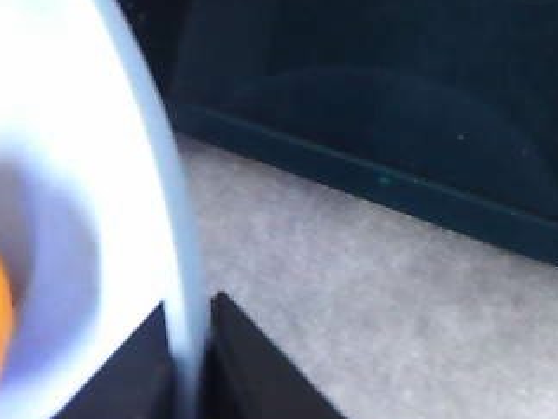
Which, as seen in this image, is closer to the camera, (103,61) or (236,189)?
(103,61)

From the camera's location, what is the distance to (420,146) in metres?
0.224

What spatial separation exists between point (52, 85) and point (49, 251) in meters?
0.031

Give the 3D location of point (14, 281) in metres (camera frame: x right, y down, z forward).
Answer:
(-0.049, 0.014, 0.144)

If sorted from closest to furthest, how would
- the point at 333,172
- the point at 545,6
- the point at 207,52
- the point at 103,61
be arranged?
the point at 103,61 < the point at 545,6 < the point at 333,172 < the point at 207,52

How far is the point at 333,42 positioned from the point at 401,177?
46 mm

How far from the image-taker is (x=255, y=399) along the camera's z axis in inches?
3.49

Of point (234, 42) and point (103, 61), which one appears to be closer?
point (103, 61)

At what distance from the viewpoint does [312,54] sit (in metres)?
0.239

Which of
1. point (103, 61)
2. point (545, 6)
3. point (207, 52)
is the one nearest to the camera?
point (103, 61)

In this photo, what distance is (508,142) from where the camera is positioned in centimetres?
21.3

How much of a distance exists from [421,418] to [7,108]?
145mm

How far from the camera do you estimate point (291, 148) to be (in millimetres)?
241

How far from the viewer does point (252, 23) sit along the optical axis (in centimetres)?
24.9

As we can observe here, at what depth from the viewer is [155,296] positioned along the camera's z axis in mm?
120

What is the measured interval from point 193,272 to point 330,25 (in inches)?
6.45

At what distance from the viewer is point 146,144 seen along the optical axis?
0.272ft

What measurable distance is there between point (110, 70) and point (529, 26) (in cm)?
15.5

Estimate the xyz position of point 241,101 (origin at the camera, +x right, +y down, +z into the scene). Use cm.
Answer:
(-1.2, -3.5, 25.0)

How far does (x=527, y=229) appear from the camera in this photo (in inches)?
8.22

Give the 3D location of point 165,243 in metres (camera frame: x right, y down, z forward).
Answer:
(-0.012, 0.004, 0.084)

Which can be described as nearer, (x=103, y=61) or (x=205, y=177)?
(x=103, y=61)
